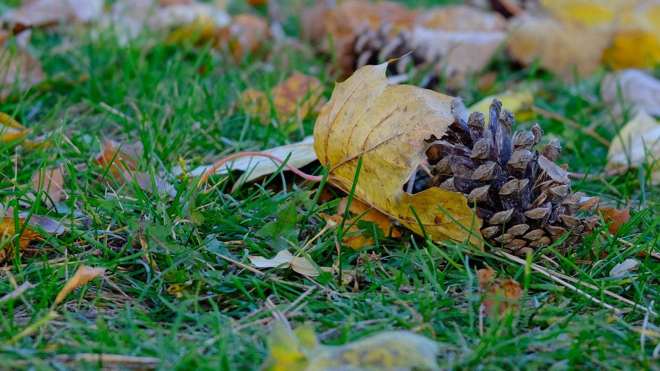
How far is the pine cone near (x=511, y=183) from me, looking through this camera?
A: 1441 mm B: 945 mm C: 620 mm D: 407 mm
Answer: D
